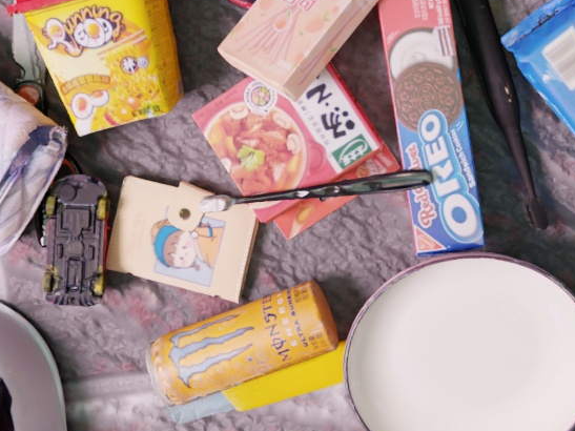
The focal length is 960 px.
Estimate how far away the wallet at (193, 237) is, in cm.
78.7
